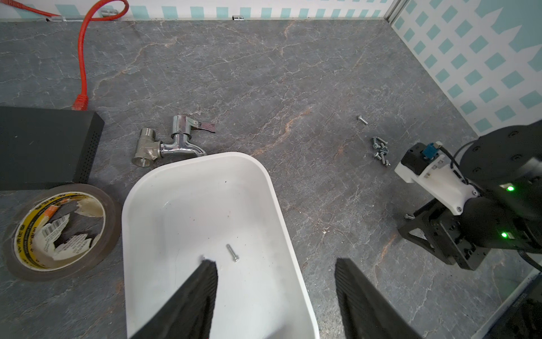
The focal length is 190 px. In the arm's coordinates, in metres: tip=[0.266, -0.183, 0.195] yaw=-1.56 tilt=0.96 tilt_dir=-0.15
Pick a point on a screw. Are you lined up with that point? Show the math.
Screw: pixel (236, 258)
Going straight down, the gripper lands at: (244, 269)
Gap right in the image ≈ -0.012 m
Gap up in the image ≈ 0.013 m
Image right, in the arm's axes = (cos(yaw), sin(yaw)) = (cos(-1.56), sin(-1.56)) = (0.011, -1.000)
Image up, in the arm's axes = (-sin(yaw), cos(yaw)) = (1.000, 0.011)
Move = gap right * image right + gap up * image up = -0.012 * (0.011, -1.000) + 0.013 * (1.000, 0.011) = (0.013, 0.012) m
New position = tip + move = (0.266, -0.183) + (0.013, 0.012) = (0.279, -0.171) m
Length of the move = sqrt(0.013^2 + 0.012^2) = 0.018 m
Lined up (within 0.02 m)? 0.018 < 0.02, so yes
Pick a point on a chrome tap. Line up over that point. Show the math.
Chrome tap: pixel (151, 150)
Going straight down, the gripper lands at: (244, 269)
Gap right in the image ≈ -0.141 m
Gap up in the image ≈ 0.142 m
Image right, in the arm's axes = (cos(yaw), sin(yaw)) = (cos(-1.56), sin(-1.56)) = (0.011, -1.000)
Image up, in the arm's axes = (-sin(yaw), cos(yaw)) = (1.000, 0.011)
Move = gap right * image right + gap up * image up = -0.141 * (0.011, -1.000) + 0.142 * (1.000, 0.011) = (0.140, 0.143) m
New position = tip + move = (0.266, -0.183) + (0.140, 0.143) = (0.406, -0.040) m
Length of the move = sqrt(0.140^2 + 0.143^2) = 0.200 m
Lined up before moving (within 0.02 m)? 0.200 >= 0.02, so no
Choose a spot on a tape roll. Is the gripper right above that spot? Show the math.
Tape roll: pixel (61, 262)
Going straight down, the gripper lands at: (244, 269)
Gap right in the image ≈ -0.204 m
Gap up in the image ≈ 0.008 m
Image right, in the arm's axes = (cos(yaw), sin(yaw)) = (cos(-1.56), sin(-1.56)) = (0.011, -1.000)
Image up, in the arm's axes = (-sin(yaw), cos(yaw)) = (1.000, 0.011)
Move = gap right * image right + gap up * image up = -0.204 * (0.011, -1.000) + 0.008 * (1.000, 0.011) = (0.006, 0.204) m
New position = tip + move = (0.266, -0.183) + (0.006, 0.204) = (0.272, 0.021) m
Length of the move = sqrt(0.006^2 + 0.204^2) = 0.204 m
Lined up (within 0.02 m)? 0.204 >= 0.02, so no
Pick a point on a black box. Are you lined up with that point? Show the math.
Black box: pixel (49, 140)
Going straight down, the gripper lands at: (244, 269)
Gap right in the image ≈ -0.257 m
Gap up in the image ≈ 0.138 m
Image right, in the arm's axes = (cos(yaw), sin(yaw)) = (cos(-1.56), sin(-1.56)) = (0.011, -1.000)
Image up, in the arm's axes = (-sin(yaw), cos(yaw)) = (1.000, 0.011)
Move = gap right * image right + gap up * image up = -0.257 * (0.011, -1.000) + 0.138 * (1.000, 0.011) = (0.135, 0.259) m
New position = tip + move = (0.266, -0.183) + (0.135, 0.259) = (0.401, 0.076) m
Length of the move = sqrt(0.135^2 + 0.259^2) = 0.292 m
Lined up (within 0.02 m)? 0.292 >= 0.02, so no
